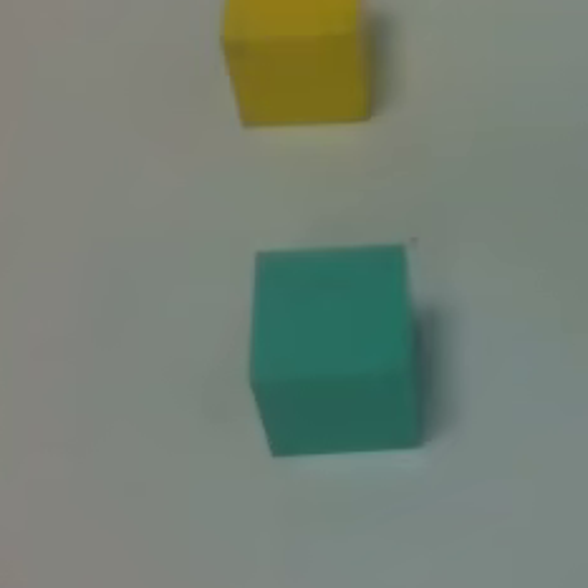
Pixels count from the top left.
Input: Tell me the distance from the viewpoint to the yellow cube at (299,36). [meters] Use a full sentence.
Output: Looking through the camera, the yellow cube at (299,36) is about 0.448 meters away.
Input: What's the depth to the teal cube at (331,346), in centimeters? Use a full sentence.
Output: The z-distance from the camera to the teal cube at (331,346) is 37.3 centimeters.
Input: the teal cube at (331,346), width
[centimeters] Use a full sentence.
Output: The teal cube at (331,346) measures 4.1 centimeters across.
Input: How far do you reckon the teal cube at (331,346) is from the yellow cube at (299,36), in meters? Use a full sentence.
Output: The distance from the teal cube at (331,346) to the yellow cube at (299,36) is 0.116 meters.
